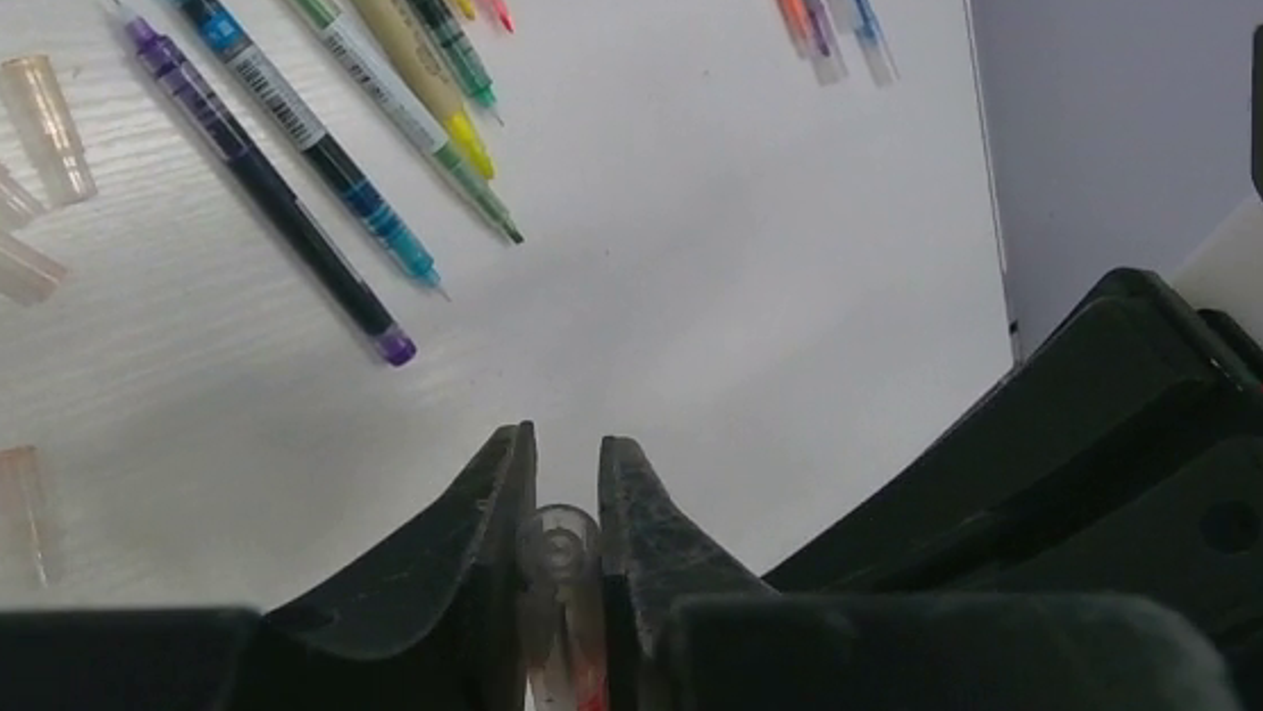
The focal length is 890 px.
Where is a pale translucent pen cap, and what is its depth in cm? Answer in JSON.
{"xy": [35, 98], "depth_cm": 20.3}
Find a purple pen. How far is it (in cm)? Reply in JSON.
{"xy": [160, 55], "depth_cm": 22.0}
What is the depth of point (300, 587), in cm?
8.3
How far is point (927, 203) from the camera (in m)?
0.525
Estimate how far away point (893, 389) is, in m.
0.498
